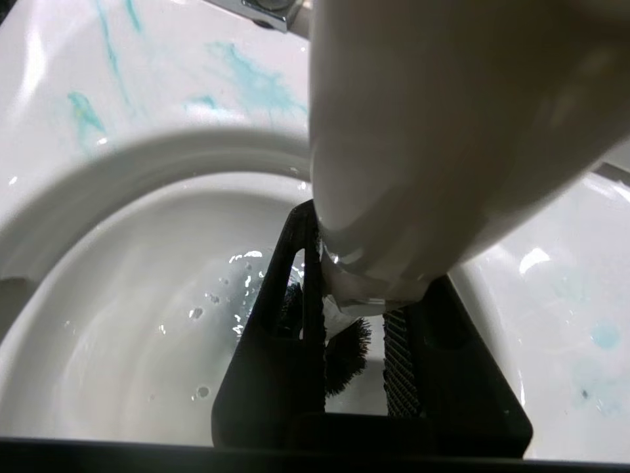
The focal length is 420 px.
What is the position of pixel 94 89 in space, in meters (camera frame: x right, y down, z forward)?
(-0.115, -0.076, 0.216)

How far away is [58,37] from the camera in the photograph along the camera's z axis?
22.0 cm

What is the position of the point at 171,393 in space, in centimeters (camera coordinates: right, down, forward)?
(-11.7, 12.8, 34.0)

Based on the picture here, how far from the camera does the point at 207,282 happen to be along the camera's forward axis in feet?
1.141

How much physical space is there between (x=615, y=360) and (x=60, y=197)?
0.295 meters

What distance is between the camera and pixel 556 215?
217 mm

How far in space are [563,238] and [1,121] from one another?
0.293m

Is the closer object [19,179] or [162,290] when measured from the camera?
[19,179]

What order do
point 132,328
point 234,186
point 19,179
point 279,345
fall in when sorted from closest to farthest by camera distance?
point 279,345, point 19,179, point 234,186, point 132,328

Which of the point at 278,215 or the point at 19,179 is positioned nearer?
the point at 19,179

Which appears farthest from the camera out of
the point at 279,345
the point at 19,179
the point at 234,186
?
the point at 234,186

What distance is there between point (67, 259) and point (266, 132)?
0.150 meters

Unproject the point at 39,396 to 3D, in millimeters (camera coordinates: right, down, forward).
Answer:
(-183, 106, 273)

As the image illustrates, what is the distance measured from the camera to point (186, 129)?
0.716 ft

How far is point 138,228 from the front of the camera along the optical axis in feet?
0.919

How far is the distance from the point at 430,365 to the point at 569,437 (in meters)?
0.175

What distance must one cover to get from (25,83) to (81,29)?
0.040 meters

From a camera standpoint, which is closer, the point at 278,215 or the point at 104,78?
the point at 104,78

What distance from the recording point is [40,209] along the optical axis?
217 mm

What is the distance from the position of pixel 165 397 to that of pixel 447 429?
0.320 meters

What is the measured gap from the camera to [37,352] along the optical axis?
265mm

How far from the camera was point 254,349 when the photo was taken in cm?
7.9

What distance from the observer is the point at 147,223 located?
0.282m
